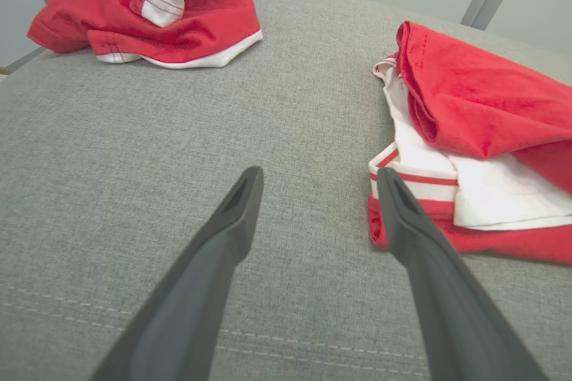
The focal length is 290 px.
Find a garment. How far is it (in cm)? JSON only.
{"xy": [161, 10], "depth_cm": 20.1}
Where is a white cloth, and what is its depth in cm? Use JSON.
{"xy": [508, 199], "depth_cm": 16.5}
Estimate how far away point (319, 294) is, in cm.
14.4
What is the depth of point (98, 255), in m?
0.136
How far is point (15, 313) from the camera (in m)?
0.127
